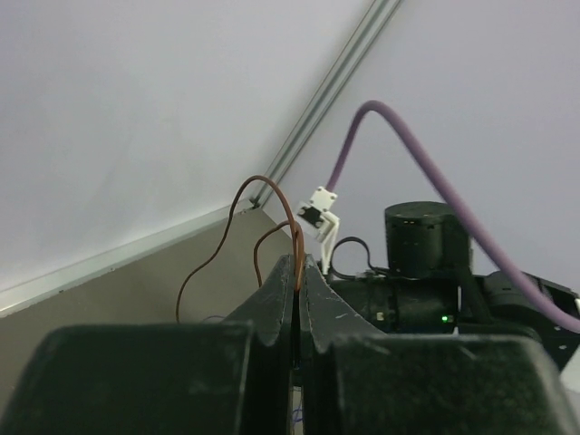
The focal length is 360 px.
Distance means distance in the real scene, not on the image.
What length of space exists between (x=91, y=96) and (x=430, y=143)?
496 mm

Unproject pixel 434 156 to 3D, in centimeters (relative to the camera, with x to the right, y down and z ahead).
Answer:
(23.5, -10.4, 59.4)

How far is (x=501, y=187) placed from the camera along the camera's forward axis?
1.822ft

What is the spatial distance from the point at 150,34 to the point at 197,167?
23.3 centimetres

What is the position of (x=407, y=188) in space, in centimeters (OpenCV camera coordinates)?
(20.1, -5.2, 63.1)

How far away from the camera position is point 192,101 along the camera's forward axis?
0.411m

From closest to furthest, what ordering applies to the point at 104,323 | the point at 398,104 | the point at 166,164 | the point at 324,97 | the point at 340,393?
the point at 340,393 → the point at 104,323 → the point at 166,164 → the point at 398,104 → the point at 324,97

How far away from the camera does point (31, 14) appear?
0.230 metres

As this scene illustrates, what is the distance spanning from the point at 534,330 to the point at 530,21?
1.457ft

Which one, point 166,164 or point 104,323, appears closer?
point 104,323

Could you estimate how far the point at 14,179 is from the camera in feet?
0.994

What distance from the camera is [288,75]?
532 millimetres

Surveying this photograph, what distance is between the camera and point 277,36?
443 mm

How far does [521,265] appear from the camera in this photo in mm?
571

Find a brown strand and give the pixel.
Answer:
[288,210]

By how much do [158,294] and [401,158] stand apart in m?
0.451

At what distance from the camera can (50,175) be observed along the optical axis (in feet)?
1.080

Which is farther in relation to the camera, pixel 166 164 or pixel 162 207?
pixel 162 207
